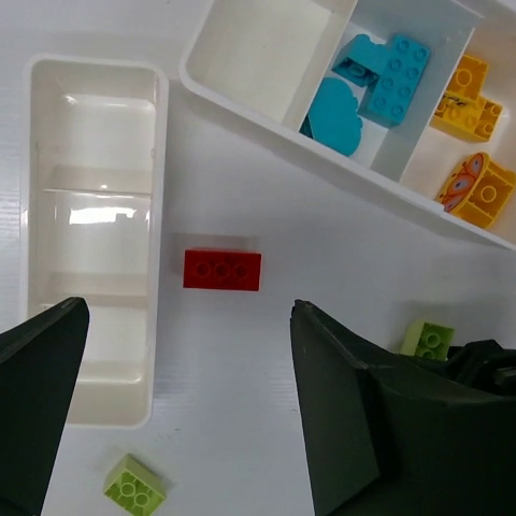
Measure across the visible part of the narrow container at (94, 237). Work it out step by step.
Physical size ≈ 26.4 cm
Edge pixels: (84, 425), (99, 60)
Apparent size = √((99 − 84)² + (425 − 60)²) = 365 px
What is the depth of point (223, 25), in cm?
33.4
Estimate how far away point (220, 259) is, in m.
0.349
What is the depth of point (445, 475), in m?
0.055
